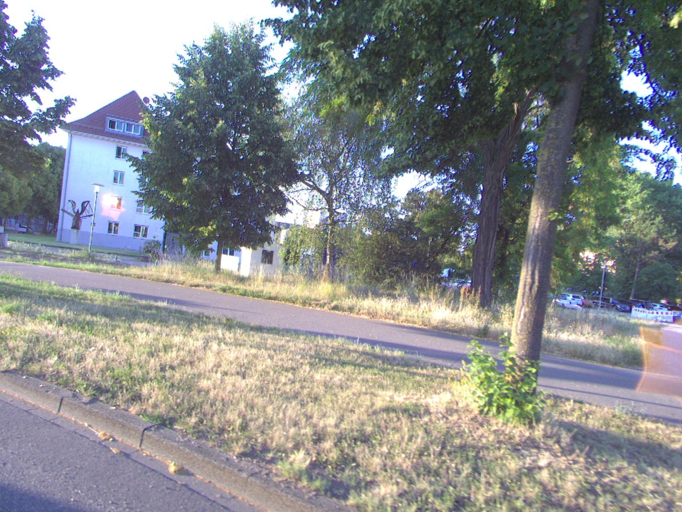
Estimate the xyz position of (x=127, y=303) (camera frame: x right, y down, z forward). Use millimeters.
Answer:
(-4700, 1006, 8977)

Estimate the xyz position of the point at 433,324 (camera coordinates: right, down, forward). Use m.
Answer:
(2.38, 1.73, 11.05)

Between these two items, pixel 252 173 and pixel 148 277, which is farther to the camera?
pixel 252 173

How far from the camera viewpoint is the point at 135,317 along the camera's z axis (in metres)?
7.84

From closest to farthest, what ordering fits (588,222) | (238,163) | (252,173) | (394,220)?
(588,222) < (238,163) < (252,173) < (394,220)

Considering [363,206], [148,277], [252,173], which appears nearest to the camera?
[148,277]

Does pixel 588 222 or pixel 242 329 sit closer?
pixel 242 329

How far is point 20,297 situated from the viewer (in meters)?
7.96

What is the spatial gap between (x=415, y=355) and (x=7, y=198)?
6206 centimetres

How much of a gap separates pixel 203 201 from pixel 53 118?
6546mm

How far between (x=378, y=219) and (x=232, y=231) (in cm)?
860

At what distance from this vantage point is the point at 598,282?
54.5 meters

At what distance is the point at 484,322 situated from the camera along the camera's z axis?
11705 mm

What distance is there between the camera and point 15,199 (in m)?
53.5

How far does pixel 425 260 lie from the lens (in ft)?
79.8

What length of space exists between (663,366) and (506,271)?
462 inches

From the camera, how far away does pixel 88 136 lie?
43901 mm

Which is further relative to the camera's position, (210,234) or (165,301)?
(210,234)

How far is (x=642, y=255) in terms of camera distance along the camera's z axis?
7064 centimetres

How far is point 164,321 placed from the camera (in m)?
7.77

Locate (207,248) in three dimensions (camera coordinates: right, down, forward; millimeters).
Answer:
(-5937, -294, 18368)

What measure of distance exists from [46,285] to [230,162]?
7.71m

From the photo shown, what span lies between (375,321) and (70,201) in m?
41.8
